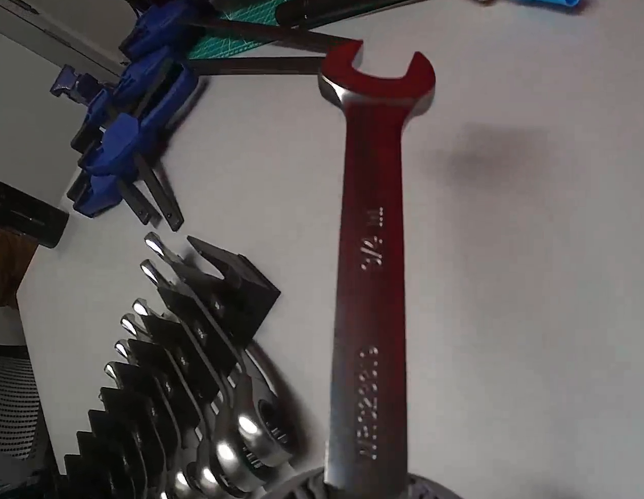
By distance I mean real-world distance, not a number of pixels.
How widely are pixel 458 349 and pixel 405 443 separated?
0.292 ft

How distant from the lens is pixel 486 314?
177 mm

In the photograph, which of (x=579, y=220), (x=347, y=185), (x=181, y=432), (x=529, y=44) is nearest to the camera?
(x=347, y=185)

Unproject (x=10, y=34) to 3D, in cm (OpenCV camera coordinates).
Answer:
(-126.7, -89.6, 200.8)

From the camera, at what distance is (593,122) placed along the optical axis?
0.182 meters

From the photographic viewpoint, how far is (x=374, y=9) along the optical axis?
34.4 cm

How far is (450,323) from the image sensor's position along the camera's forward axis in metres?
0.187

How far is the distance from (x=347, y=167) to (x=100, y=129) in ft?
1.867

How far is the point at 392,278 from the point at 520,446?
75 millimetres

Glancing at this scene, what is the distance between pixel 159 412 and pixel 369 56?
0.814 ft

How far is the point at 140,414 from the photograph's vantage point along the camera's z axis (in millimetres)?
290

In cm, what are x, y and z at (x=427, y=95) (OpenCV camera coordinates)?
(3.5, -5.2, 17.1)

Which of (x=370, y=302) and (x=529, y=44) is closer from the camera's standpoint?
(x=370, y=302)

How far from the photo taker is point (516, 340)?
164mm

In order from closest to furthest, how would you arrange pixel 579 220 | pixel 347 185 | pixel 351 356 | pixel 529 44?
pixel 351 356 → pixel 347 185 → pixel 579 220 → pixel 529 44

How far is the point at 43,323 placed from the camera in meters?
0.631

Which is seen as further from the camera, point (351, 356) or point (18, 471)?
point (18, 471)

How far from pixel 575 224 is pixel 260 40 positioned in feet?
1.231

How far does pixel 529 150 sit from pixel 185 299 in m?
0.201

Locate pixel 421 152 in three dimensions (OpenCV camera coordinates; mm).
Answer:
(47, -48, 245)

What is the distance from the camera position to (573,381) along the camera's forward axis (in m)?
0.143

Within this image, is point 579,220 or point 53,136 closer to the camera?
point 579,220

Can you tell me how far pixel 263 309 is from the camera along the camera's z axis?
0.275 metres
